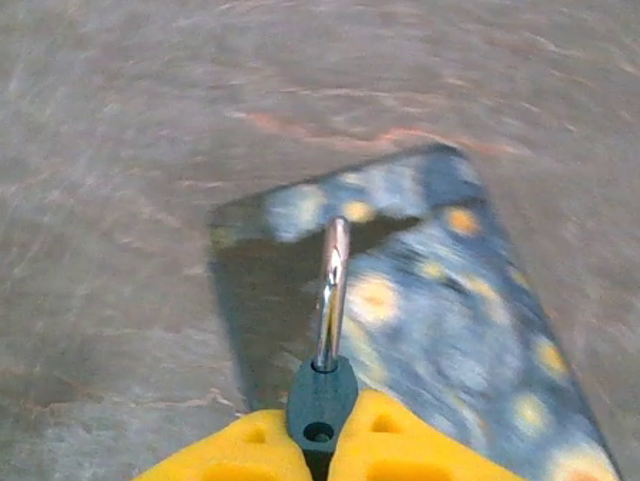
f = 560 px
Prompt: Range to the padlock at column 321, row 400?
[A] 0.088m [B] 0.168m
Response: A

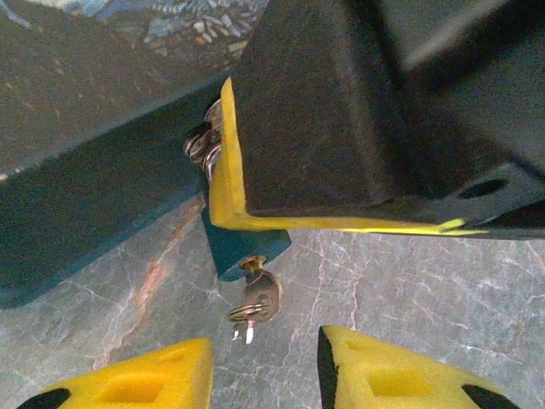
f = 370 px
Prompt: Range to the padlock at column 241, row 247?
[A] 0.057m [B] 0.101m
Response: B

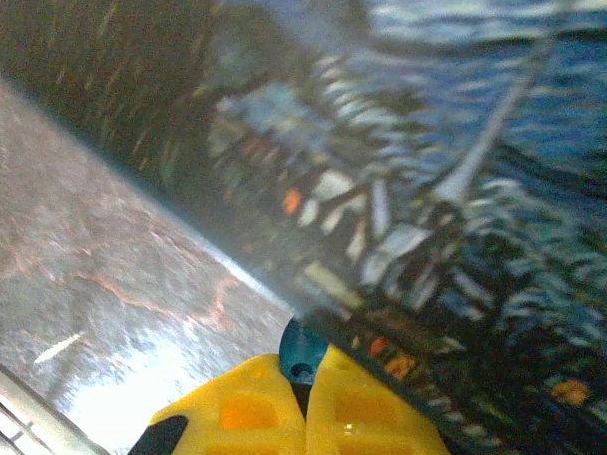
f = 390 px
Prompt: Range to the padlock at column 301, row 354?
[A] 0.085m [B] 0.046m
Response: A

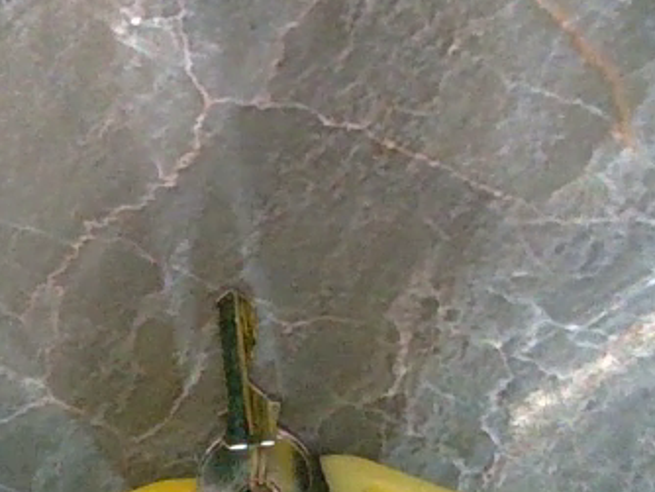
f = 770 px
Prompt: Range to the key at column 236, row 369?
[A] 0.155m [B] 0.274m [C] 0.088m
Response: C

